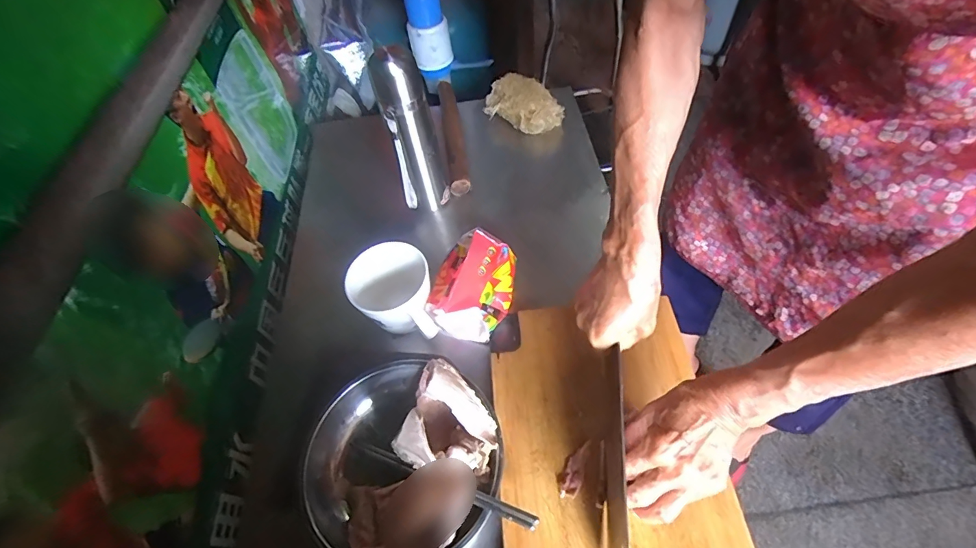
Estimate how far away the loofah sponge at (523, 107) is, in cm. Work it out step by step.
Edge pixels: (491, 86), (562, 122)
Physical size ≈ 14.1 cm
Apparent size = √((562 - 491)² + (122 - 86)²) = 80 px
Focal length ≈ 430 px
Distance from the camera = focal length × physical size / apparent size = 430 × 14.1 / 80 = 75.8 cm
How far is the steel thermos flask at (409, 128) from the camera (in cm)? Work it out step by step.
Edge pixels: (386, 46), (435, 211)
Physical size ≈ 24.2 cm
Apparent size = √((435 - 386)² + (211 - 46)²) = 172 px
Distance from the camera = focal length × physical size / apparent size = 430 × 24.2 / 172 = 60.5 cm
